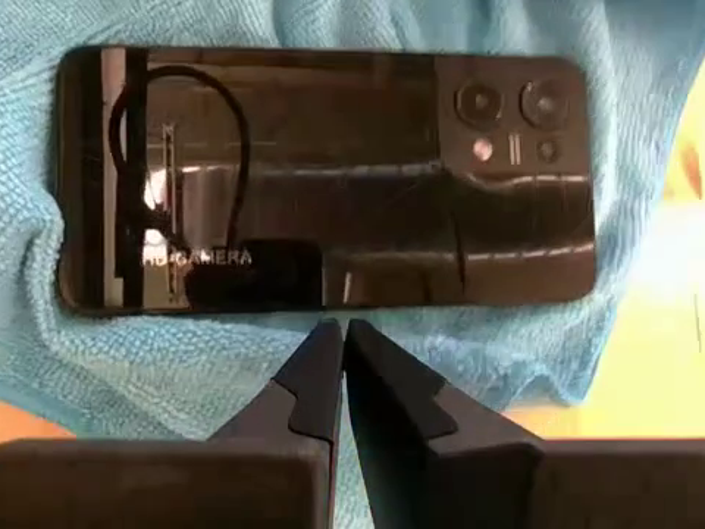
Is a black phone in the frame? yes
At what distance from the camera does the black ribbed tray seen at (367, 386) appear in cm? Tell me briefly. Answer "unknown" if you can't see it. unknown
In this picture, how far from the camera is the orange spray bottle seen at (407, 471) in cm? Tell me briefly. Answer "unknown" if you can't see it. unknown
